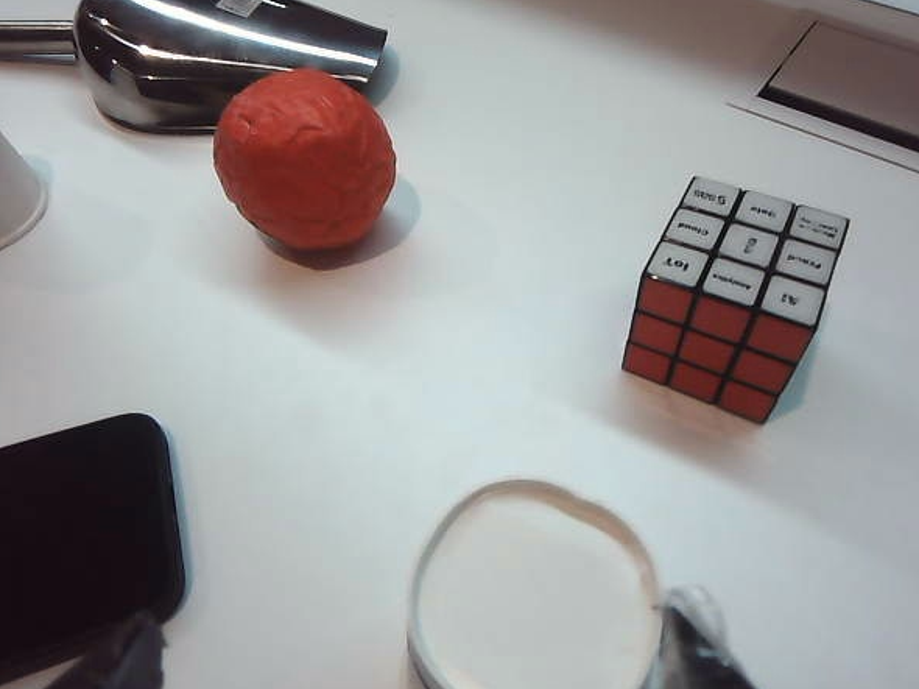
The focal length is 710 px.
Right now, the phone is 0.195 m from the gripper tips.
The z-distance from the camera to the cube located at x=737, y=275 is 0.238 m.
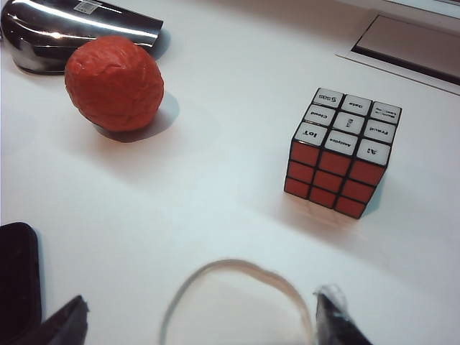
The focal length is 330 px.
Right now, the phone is 0.165 m from the gripper tips.
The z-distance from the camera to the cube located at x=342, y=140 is 0.202 m.
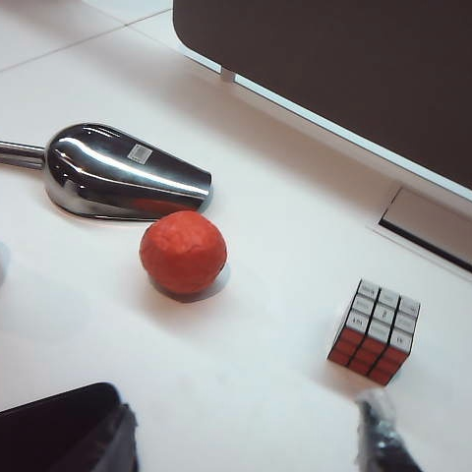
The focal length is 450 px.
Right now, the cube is 0.288 m from the gripper tips.
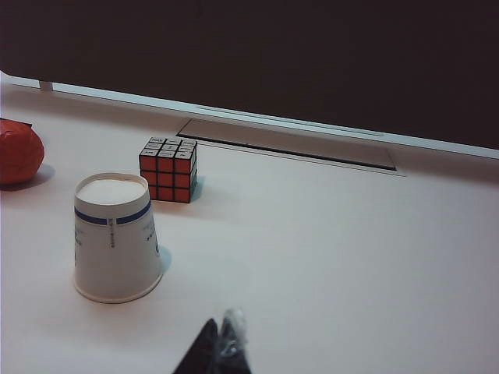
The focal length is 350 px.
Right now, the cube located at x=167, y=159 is 0.321 m from the gripper tips.
